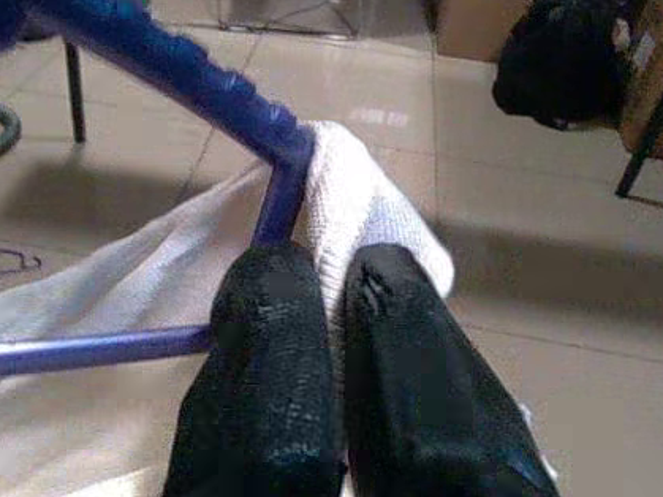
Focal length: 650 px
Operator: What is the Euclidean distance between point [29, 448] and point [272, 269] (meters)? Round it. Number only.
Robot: 0.09
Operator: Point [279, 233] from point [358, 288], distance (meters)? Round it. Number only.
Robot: 0.02
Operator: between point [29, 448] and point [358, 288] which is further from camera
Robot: point [29, 448]
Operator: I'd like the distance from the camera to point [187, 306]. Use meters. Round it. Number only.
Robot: 0.12
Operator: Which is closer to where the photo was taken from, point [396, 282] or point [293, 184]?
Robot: point [396, 282]
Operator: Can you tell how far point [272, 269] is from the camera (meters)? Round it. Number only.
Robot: 0.08
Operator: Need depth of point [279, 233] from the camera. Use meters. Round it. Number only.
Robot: 0.10
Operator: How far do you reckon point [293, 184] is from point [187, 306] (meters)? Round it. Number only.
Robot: 0.03
